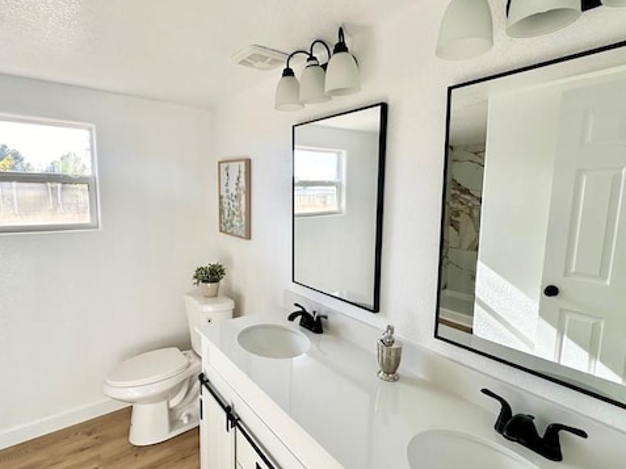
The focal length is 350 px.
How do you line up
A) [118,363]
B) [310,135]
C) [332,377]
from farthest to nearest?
[118,363] → [310,135] → [332,377]

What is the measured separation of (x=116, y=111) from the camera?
2.23 meters

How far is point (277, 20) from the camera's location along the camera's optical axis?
4.24 ft

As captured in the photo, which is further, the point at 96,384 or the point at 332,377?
the point at 96,384

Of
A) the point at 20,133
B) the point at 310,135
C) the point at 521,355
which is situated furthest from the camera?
the point at 20,133

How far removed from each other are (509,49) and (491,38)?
133mm

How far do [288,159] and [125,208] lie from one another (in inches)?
49.7

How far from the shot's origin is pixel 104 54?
1.58m

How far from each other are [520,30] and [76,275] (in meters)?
2.53

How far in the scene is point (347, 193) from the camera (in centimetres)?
151

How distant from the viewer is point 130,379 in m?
1.99

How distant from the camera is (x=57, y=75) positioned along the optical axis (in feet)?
6.15

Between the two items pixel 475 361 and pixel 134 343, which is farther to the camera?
pixel 134 343

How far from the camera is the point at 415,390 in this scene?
1.14 metres

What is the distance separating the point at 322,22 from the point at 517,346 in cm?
127

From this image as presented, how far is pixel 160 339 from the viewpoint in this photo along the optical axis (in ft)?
8.34

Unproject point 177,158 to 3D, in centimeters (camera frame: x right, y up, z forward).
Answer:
(-99, 55, 249)

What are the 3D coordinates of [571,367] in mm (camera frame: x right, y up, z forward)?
(646, -332, 892)

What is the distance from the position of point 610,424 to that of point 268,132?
5.89 feet

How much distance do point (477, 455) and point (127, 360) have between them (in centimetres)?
209

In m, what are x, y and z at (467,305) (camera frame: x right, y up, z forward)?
(0.48, -0.22, 1.10)

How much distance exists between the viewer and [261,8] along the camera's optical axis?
1205 mm

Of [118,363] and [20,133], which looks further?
[118,363]
